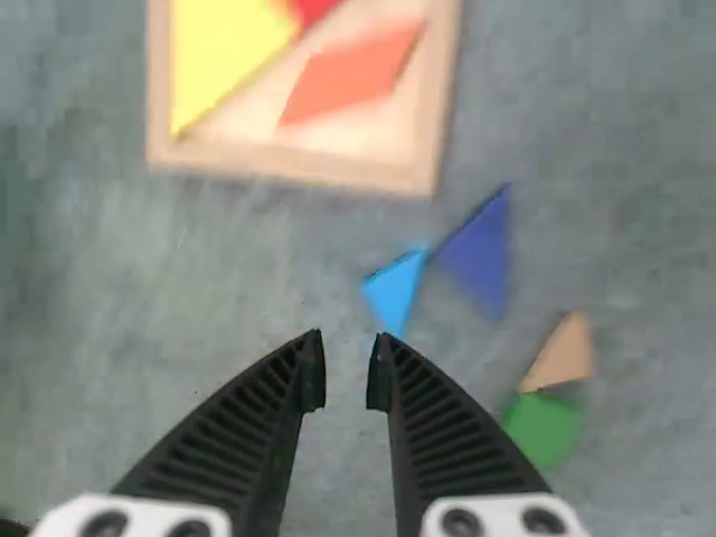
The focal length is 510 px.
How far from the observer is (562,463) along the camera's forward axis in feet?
0.880

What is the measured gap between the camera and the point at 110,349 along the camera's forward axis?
0.822 feet

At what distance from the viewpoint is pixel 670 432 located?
0.864 feet

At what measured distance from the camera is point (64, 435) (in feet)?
0.863

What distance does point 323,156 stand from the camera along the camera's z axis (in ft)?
0.740

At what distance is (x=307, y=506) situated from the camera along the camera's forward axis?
0.898ft

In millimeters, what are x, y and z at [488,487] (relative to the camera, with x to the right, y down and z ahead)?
(22, 36, 81)

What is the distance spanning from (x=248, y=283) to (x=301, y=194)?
5.0 centimetres

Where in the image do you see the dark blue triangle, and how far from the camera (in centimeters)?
[480, 255], 23.2 centimeters

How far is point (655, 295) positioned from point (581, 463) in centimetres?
9.6

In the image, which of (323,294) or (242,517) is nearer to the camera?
(242,517)

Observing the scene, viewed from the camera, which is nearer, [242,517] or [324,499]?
[242,517]

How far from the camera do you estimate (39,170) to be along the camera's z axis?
9.16 inches

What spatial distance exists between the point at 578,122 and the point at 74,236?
234 millimetres

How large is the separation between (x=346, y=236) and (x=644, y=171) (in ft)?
0.453

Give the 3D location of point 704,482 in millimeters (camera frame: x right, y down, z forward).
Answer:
(188, 117, 270)

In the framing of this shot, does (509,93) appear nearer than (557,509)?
No

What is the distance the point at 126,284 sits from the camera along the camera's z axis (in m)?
0.242
